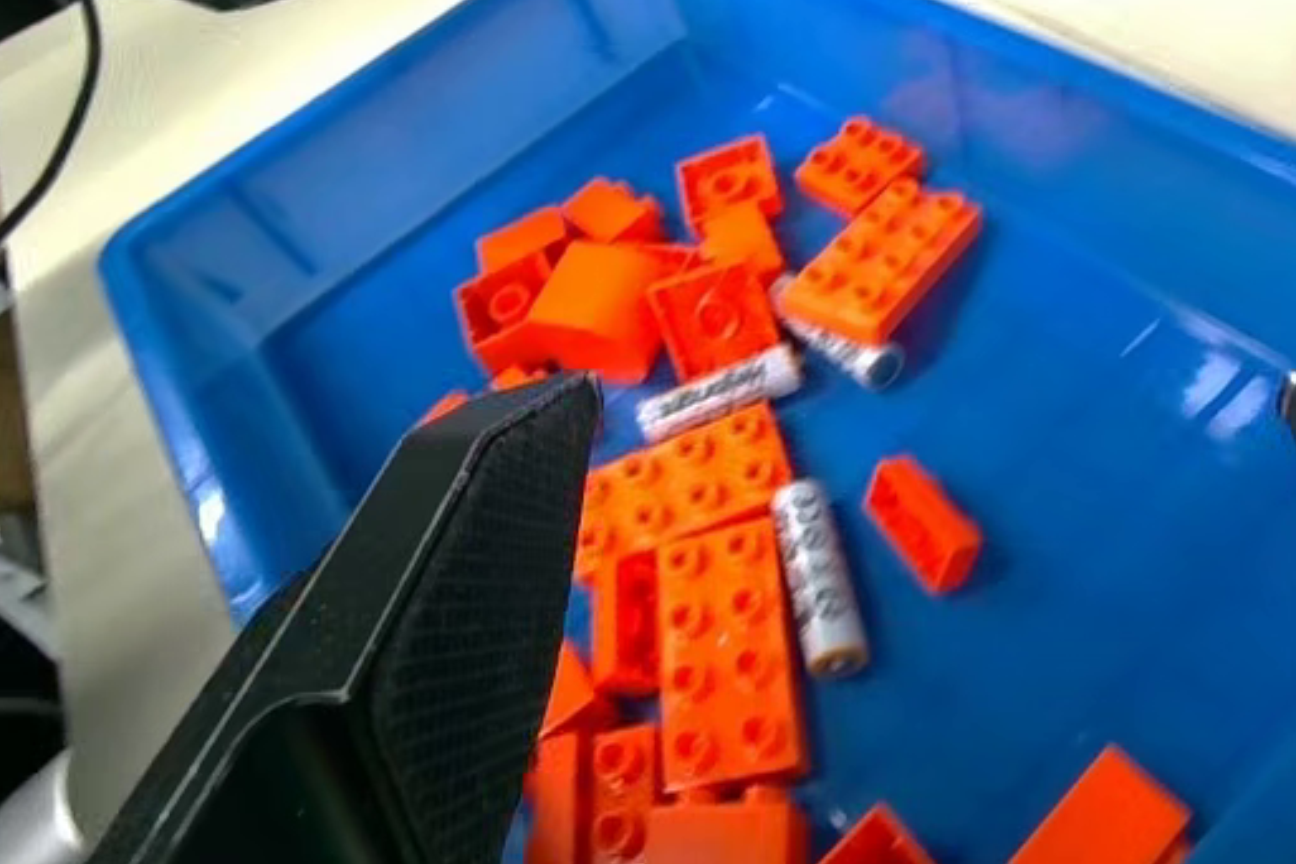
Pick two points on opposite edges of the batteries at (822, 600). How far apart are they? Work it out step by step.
Real size ≈ 4.5 cm
Edge pixels: (793, 484), (840, 672)
Size in the image = √((840 − 793)² + (672 − 484)²) = 194 px
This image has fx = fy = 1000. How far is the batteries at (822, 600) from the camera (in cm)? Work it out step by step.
Distance from the camera = focal length × real size / size in the image = 1000 × 4.5 / 194 = 23.2 cm
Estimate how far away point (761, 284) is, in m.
0.29
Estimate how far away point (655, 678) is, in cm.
22.7
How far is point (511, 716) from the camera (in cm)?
7.5
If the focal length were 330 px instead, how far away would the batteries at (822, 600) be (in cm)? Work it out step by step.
Distance from the camera = focal length × real size / size in the image = 330 × 4.5 / 194 = 7.7 cm
